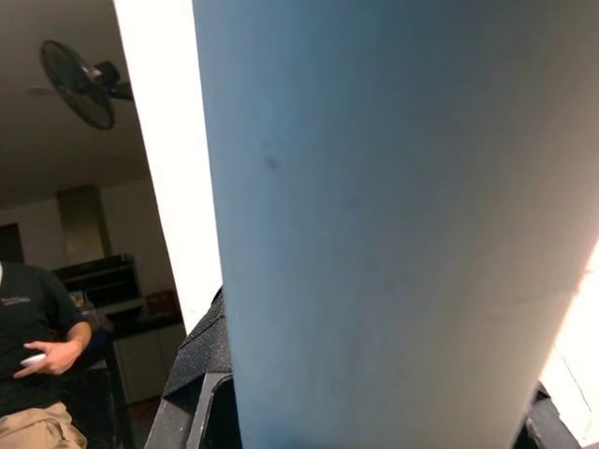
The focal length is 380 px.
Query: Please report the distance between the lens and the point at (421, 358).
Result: 0.052 metres
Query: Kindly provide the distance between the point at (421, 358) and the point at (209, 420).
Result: 0.036 metres
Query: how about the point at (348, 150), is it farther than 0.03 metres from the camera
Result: yes
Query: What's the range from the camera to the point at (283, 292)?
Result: 0.053 metres
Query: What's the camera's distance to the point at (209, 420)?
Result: 0.061 metres
